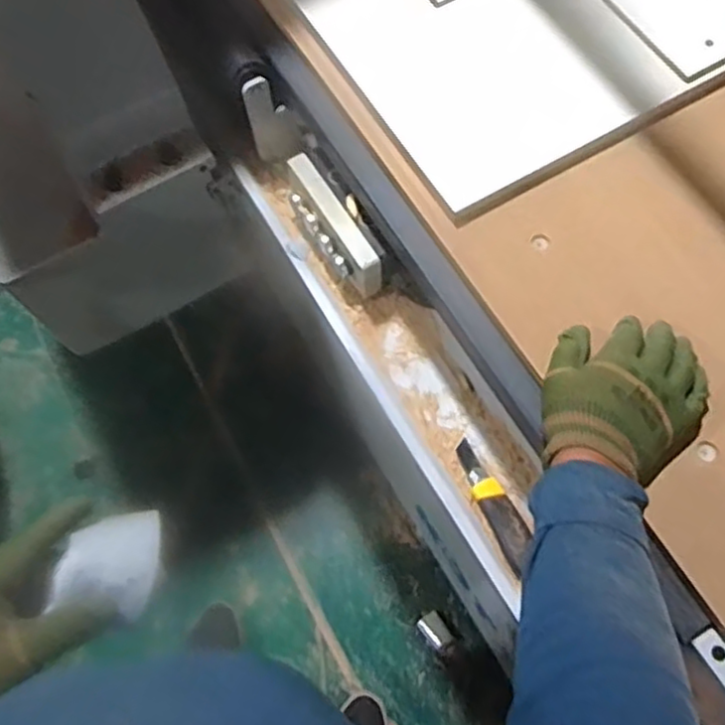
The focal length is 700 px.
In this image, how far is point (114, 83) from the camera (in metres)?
0.847

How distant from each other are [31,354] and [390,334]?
1.225 meters

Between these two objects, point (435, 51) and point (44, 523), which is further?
point (435, 51)

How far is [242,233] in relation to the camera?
102.5 centimetres

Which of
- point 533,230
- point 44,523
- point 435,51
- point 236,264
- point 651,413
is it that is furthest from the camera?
point 236,264

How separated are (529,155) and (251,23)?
1.330 feet

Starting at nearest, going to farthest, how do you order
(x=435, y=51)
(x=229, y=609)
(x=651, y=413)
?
1. (x=651, y=413)
2. (x=435, y=51)
3. (x=229, y=609)

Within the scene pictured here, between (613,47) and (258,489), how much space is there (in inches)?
44.69

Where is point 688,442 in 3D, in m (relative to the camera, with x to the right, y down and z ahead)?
(0.281, 0.069, 0.606)

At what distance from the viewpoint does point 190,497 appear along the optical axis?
62.16 inches

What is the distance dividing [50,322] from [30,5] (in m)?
0.401

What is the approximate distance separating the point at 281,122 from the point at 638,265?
459 mm

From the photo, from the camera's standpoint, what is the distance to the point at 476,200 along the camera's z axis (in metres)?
0.691

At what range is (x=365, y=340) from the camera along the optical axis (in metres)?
0.813

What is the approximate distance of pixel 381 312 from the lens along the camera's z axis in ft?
2.702

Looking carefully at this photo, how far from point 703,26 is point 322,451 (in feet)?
3.540

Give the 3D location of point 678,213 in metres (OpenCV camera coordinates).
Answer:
(0.313, -0.148, 0.696)

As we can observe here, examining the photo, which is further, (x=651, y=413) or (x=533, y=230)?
(x=533, y=230)

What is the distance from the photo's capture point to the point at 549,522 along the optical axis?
510 mm

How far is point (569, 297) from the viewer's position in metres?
0.671

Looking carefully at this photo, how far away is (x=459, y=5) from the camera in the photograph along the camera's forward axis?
0.790 metres

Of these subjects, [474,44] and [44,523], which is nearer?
[44,523]

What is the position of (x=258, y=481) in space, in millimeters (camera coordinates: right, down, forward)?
(-232, 265, 1573)
